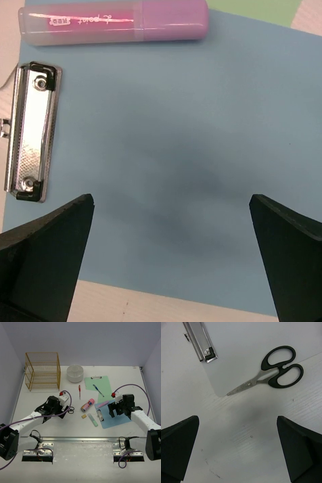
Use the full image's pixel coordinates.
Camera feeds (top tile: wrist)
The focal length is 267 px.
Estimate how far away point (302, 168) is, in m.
0.196
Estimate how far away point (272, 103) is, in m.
0.187
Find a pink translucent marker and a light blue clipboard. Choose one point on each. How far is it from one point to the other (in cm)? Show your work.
Pink translucent marker: pixel (113, 21), depth ≈ 16.4 cm
Light blue clipboard: pixel (225, 132), depth ≈ 19.1 cm
Difference in the image plane ≈ 10.0 cm
Depth difference = 19.1 − 16.4 = 2.7 cm
Distance = √(difference in the image plane² + depth difference²) = √(10.0² + 2.7²) = 10.4 cm
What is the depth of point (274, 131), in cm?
19.1
